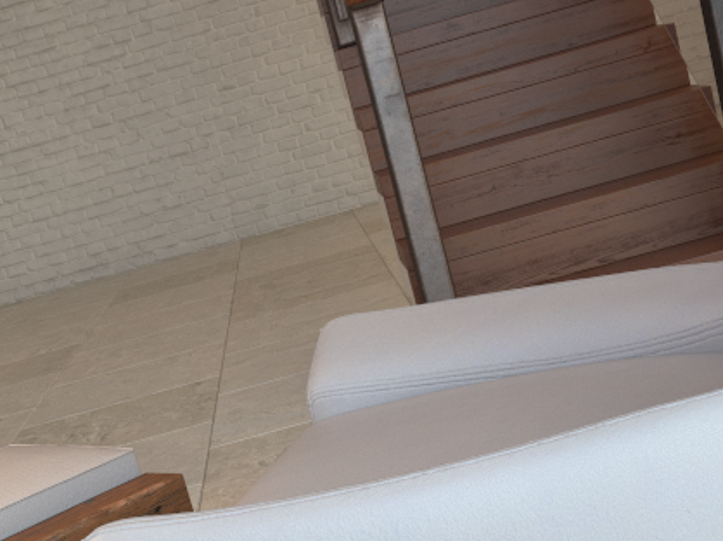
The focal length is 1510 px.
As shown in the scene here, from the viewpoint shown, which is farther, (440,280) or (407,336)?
(440,280)

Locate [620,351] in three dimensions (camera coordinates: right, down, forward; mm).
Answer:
(344, 110, 2021)

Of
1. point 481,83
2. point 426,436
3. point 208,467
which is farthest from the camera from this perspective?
point 481,83

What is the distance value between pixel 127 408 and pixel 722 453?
372 centimetres

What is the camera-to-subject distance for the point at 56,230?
9.37 meters

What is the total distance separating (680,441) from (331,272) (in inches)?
217

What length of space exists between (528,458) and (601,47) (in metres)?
3.49

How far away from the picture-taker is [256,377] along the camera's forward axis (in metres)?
4.85

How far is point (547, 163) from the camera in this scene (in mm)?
4469

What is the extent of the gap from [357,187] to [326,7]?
4353 millimetres

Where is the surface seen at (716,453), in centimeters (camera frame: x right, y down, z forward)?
(32, 17, 136)

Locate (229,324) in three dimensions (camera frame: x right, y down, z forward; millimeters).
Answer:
(-541, 222, 6160)

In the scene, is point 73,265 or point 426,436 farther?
point 73,265

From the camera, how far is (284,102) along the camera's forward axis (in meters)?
9.36

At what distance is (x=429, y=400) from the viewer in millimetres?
2058

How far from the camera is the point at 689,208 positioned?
14.0 ft

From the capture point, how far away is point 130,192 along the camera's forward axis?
9372mm

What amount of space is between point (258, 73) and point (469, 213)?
16.6 ft

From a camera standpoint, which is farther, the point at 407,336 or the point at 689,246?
the point at 689,246

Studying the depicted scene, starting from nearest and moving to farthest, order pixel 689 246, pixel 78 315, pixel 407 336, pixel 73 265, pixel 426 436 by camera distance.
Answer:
pixel 426 436 → pixel 407 336 → pixel 689 246 → pixel 78 315 → pixel 73 265

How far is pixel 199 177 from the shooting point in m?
9.39

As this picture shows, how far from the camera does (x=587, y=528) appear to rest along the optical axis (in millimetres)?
1339

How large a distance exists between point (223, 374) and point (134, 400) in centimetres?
31
